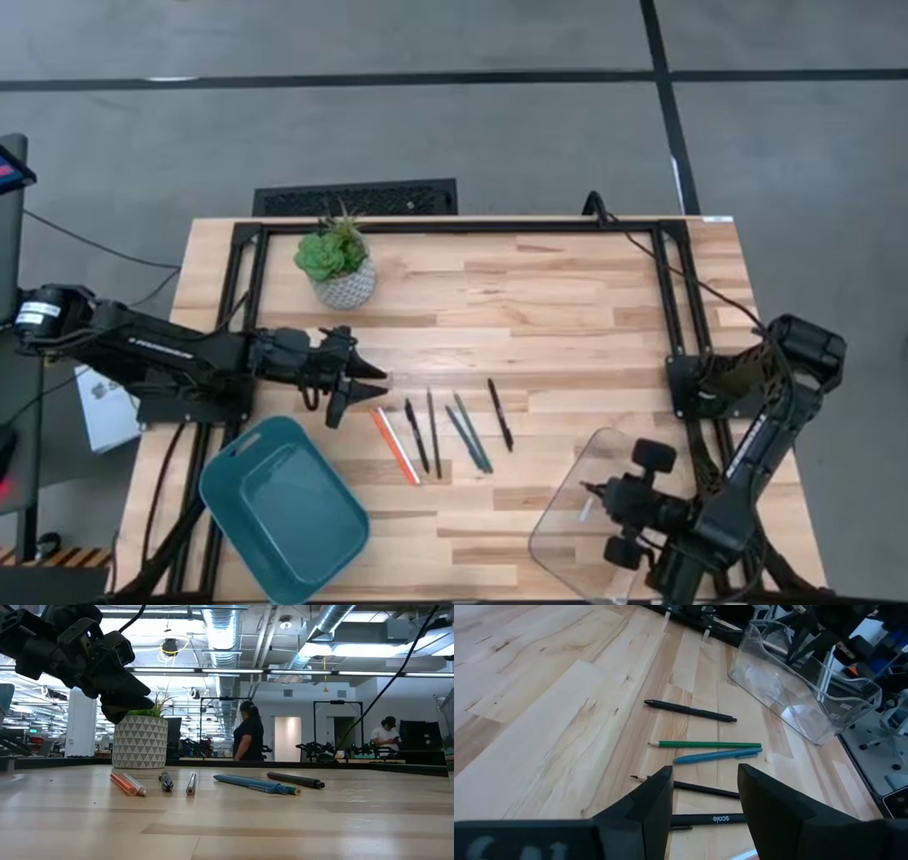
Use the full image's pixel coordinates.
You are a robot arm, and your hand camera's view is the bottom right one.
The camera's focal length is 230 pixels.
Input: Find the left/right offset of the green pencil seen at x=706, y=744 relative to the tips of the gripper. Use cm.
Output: 2.0 to the right
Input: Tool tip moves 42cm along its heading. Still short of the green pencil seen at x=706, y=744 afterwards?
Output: no
